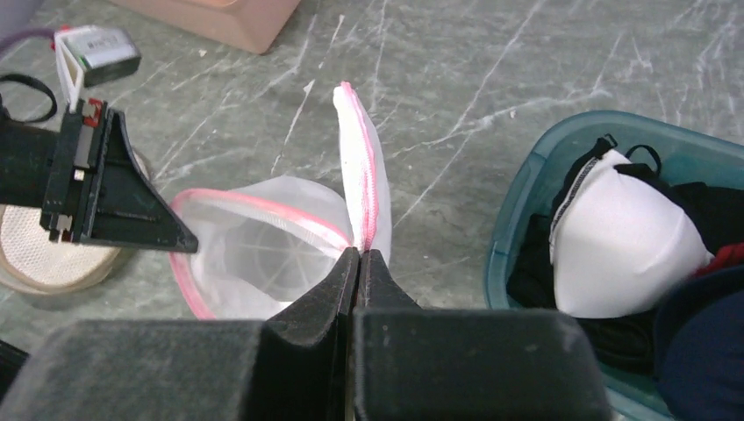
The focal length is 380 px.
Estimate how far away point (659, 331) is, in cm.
29.7
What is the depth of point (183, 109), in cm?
51.5
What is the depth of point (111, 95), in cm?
53.8
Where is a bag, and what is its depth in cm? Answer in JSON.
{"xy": [282, 246], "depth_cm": 35.5}
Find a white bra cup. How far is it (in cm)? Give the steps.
Position in the image: (628, 252)
Opposite edges: (556, 296), (672, 202)
Size in pixels = √((672 − 556)² + (296 − 202)²) = 149 px
True size ≈ 12.3 cm
Distance from the camera = focal length × true size ÷ size in pixels = 380 × 12.3 ÷ 149 = 31.4 cm
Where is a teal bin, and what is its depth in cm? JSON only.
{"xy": [701, 158], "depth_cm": 34.5}
